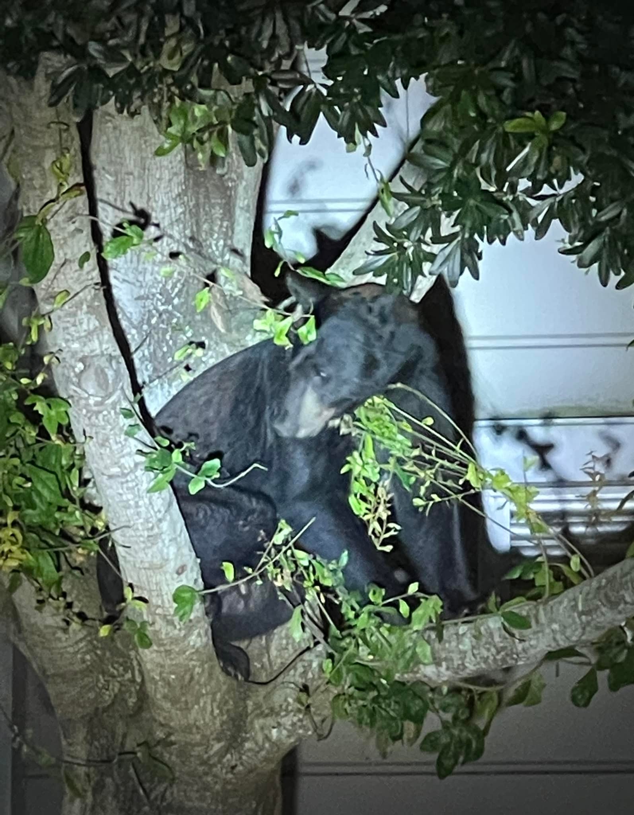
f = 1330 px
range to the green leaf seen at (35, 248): 281.7 cm
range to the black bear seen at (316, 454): 289.2 cm
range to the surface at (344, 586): 290.6 cm
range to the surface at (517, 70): 264.7 cm
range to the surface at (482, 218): 274.8 cm
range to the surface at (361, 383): 285.3 cm
